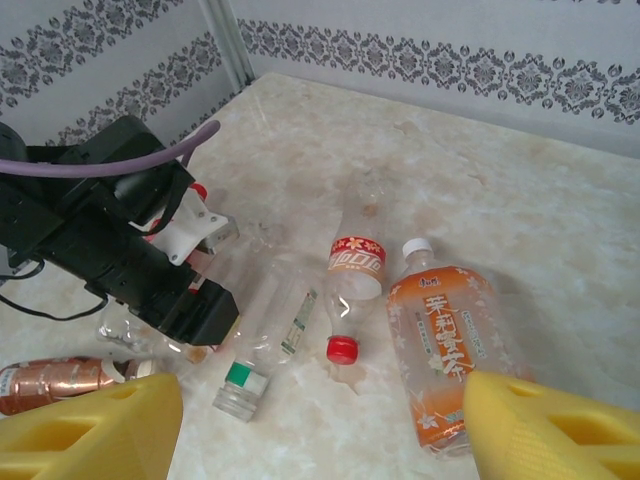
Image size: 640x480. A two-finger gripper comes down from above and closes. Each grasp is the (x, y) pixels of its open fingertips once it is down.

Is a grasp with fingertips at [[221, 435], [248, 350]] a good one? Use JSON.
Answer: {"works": true}

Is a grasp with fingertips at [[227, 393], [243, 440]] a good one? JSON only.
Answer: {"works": false, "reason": "finger_hits_object"}

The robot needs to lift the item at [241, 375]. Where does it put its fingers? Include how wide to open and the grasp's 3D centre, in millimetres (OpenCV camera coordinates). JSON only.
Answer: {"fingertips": [[218, 435], [258, 351]], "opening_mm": 89, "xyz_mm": [-83, 152, 404]}

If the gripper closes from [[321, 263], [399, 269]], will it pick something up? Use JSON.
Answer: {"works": true}

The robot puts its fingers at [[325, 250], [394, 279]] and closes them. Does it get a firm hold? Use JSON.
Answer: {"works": true}

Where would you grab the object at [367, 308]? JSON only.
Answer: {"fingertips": [[322, 262], [385, 298]]}

